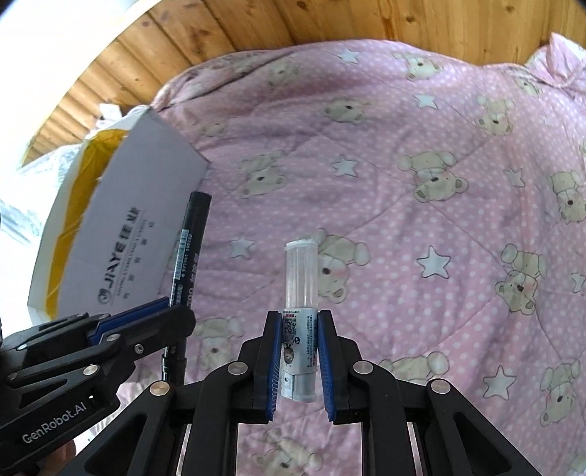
### Please tell me the depth of the small spray bottle at (300, 292) as seen from the camera.
a) 11.9 centimetres
b) 2.5 centimetres
c) 4.2 centimetres
d) 7.1 centimetres
a)

### In terms of depth, which comes first from the camera: the surface at (437, 235) or the surface at (305, 135)?
a) the surface at (305, 135)
b) the surface at (437, 235)
b)

### I want to know how far the small spray bottle at (300, 292) is from the surface at (275, 184).
a) 31.8 centimetres
b) 16.9 centimetres
c) 9.0 centimetres
d) 59.6 centimetres
b)

### Does the surface at (479, 290) appear closer to the camera than the surface at (153, 224) in this picture?
a) Yes
b) No
a)

### Depth to the surface at (248, 255), please.
a) 24.5 centimetres
b) 6.3 centimetres
c) 3.2 centimetres
d) 12.4 centimetres
a)

### Let me check the distance from the surface at (153, 224) to the surface at (452, 141).
a) 32.9 centimetres
b) 85.7 centimetres
c) 53.1 centimetres
d) 20.4 centimetres
a)

### Determine the distance from the surface at (305, 135) to the surface at (479, 290).
a) 38.1 centimetres
b) 14.3 centimetres
c) 23.3 centimetres
d) 62.1 centimetres
c)

